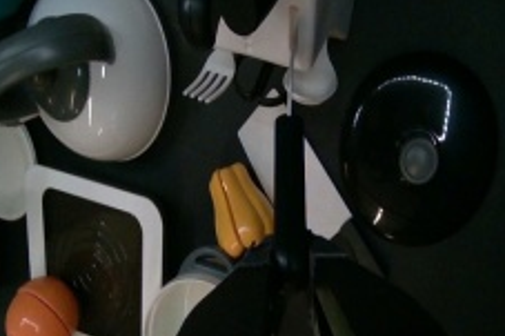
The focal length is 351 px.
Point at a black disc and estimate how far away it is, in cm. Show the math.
Pixel: (419, 137)
Opposite edges: (341, 149), (497, 149)
Span in pixels = 497 - 341 = 156 px
Physical span ≈ 10.8 cm
Distance from the camera = focal length * physical span / span in pixels = 351 * 10.8 / 156 = 24.3 cm
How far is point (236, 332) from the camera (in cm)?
8.0
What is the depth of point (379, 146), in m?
0.261
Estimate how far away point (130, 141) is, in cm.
28.9
